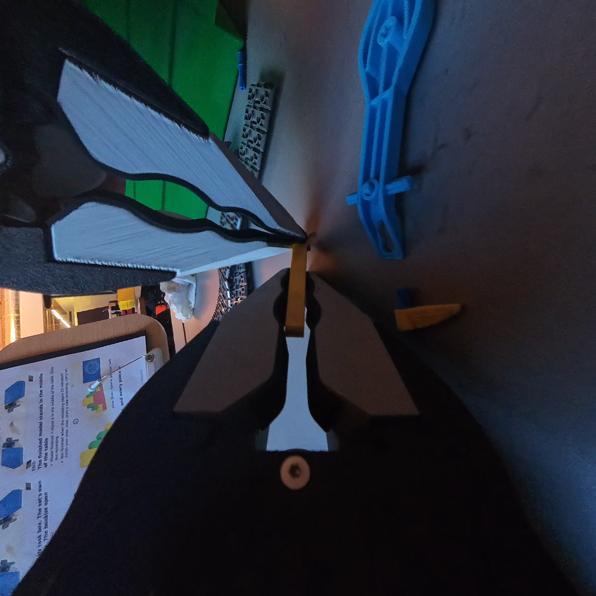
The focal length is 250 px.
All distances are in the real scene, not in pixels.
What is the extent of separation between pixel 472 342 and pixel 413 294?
1.01 inches

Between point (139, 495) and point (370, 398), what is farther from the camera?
point (370, 398)

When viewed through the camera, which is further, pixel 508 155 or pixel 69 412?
pixel 69 412

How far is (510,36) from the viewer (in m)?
0.069

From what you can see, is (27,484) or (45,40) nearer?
(45,40)

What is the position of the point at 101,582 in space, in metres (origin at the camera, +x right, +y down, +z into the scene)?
(-0.030, 0.043, 0.038)

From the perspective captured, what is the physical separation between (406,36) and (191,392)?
130mm

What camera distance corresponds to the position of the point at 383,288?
11.0 cm

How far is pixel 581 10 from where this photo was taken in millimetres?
58

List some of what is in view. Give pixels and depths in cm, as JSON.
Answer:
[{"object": "green box", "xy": [180, 64], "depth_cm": 18.7}, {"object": "thin yellow beam", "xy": [295, 309], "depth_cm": 10.8}, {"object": "instruction sheet", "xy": [64, 403], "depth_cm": 34.2}]

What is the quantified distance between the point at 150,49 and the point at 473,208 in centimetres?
23.2

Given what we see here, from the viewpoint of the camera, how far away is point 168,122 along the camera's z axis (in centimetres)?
8.7

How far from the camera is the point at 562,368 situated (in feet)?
0.216

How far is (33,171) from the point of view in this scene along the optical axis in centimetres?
8.8

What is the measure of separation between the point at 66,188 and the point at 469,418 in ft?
0.529

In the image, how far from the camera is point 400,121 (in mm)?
89

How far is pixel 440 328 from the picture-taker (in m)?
0.091

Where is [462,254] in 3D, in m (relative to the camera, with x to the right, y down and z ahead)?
(0.055, -0.014, 0.083)
